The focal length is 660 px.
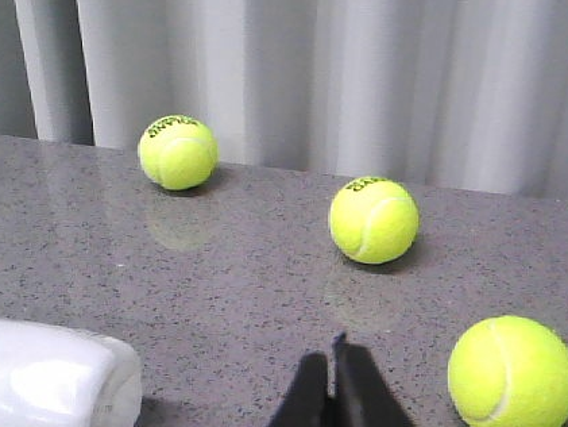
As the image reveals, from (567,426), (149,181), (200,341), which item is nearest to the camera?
(567,426)

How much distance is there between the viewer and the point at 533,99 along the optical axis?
1.919 ft

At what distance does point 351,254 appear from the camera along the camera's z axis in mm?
490

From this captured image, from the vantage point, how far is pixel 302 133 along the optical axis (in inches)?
26.61

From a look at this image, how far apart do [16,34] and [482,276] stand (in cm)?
52.7

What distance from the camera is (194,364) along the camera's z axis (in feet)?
1.336

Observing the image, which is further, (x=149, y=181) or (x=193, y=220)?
(x=149, y=181)

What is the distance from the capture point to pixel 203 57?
64.6 centimetres

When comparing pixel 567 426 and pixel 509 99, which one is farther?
pixel 509 99

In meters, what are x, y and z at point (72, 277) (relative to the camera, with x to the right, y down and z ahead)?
(-0.151, 0.046, 0.488)

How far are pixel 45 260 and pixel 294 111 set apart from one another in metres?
0.277

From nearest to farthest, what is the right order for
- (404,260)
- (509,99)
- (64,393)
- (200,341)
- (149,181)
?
1. (64,393)
2. (200,341)
3. (404,260)
4. (509,99)
5. (149,181)

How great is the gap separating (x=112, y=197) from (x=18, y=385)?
314 mm

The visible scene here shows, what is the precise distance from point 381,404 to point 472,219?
0.507 metres

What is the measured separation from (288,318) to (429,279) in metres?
0.116

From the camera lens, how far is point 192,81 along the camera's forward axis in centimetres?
66.9

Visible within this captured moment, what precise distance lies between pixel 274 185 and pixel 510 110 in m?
0.227

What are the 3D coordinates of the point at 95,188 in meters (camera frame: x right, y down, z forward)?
(-0.170, -0.023, 0.614)

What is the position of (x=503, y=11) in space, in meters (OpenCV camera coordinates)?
(0.188, -0.172, 0.560)

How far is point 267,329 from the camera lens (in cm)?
43.8

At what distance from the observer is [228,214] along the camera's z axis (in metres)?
0.574

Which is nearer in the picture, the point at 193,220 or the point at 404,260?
the point at 404,260

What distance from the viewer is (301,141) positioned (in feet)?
2.229
